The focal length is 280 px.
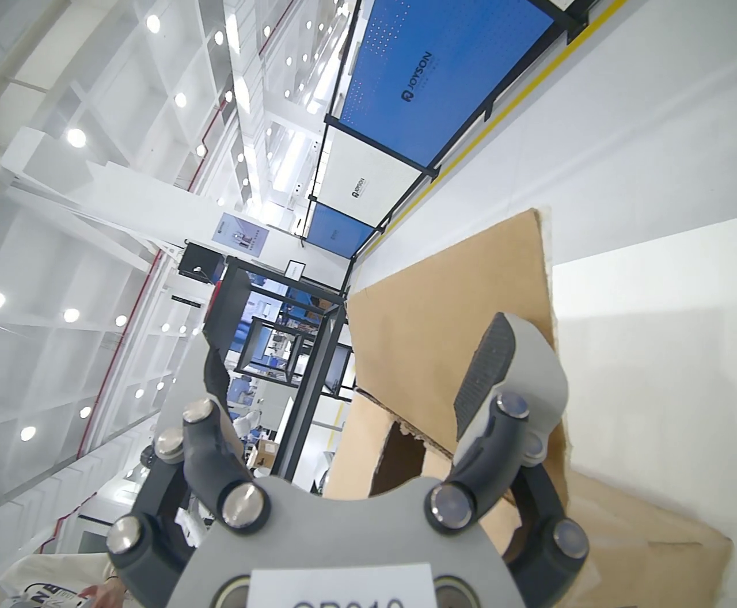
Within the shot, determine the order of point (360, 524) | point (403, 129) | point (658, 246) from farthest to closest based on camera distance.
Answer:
point (403, 129)
point (658, 246)
point (360, 524)

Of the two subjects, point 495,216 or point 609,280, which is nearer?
point 609,280

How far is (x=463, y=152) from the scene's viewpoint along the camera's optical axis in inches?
85.05

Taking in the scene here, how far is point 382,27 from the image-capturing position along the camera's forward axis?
1.580 meters

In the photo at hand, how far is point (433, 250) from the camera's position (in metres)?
2.080

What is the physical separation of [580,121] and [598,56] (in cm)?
36.0

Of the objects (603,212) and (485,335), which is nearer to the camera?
(485,335)

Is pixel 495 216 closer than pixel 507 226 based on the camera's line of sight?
No

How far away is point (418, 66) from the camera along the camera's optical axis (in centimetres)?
175.1

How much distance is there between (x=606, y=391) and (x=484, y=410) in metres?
0.243

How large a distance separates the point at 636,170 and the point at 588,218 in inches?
7.96

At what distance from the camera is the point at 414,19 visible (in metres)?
1.492

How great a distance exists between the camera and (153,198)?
3.196 metres

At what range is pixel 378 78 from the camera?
190.5 centimetres

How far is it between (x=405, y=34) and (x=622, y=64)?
1219 mm

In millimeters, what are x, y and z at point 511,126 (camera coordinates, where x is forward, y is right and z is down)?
(1633, 939, -1130)

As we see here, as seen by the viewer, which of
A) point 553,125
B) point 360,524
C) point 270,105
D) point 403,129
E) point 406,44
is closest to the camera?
point 360,524

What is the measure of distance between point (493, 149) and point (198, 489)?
7.220 ft

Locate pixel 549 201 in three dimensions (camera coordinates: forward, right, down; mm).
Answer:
(1173, 832, -470)

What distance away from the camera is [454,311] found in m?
0.136

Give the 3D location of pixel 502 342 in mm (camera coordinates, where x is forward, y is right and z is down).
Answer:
(88, 46, 11)

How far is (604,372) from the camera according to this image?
0.237 meters
